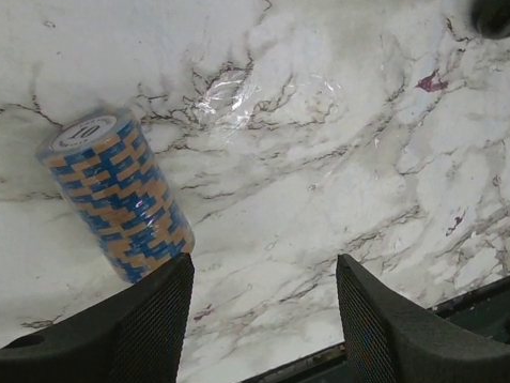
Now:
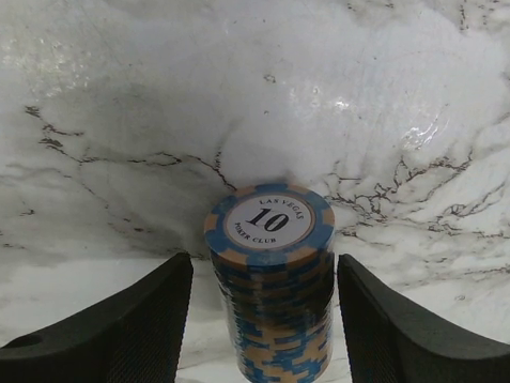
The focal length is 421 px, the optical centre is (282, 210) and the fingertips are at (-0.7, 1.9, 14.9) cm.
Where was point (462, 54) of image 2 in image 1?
out of view
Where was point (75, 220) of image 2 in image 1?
out of view
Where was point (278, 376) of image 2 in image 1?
[144, 264]
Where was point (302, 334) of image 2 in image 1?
[141, 215]
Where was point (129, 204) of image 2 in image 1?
out of view
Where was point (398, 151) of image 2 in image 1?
[186, 64]
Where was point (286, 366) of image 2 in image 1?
[145, 251]
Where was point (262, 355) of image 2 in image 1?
[121, 247]
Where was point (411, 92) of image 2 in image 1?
[172, 13]
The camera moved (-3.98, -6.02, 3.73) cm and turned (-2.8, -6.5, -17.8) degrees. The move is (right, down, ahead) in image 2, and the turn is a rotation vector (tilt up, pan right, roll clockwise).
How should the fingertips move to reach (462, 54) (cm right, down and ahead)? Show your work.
Same point in image 1: out of view, so can't triangulate
Depth ≈ 13.2 cm
Right of the camera = (x - centre x) · depth / focal length = (462 - 282) · 13.2 / 421 = 5.6 cm
Down from the camera = (y - centre y) · depth / focal length = (54 - 210) · 13.2 / 421 = -4.9 cm
From the fingertips = (right, down, depth) - fingertips = (5.6, -4.9, 13.2) - (-0.7, 1.9, 14.9) = (6.3, -6.8, -1.7) cm
Would closing now pinch that exact spot? no
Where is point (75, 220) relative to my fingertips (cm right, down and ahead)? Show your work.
Same point in image 1: out of view, so can't triangulate
Depth ≈ 13.7 cm
Right of the camera = (x - centre x) · depth / focal length = (75 - 282) · 13.7 / 421 = -6.7 cm
Down from the camera = (y - centre y) · depth / focal length = (220 - 210) · 13.7 / 421 = 0.3 cm
From the fingertips = (right, down, depth) - fingertips = (-6.7, 0.3, 13.7) - (-0.7, 1.9, 14.9) = (-6.0, -1.6, -1.2) cm
Would closing now pinch that exact spot? no
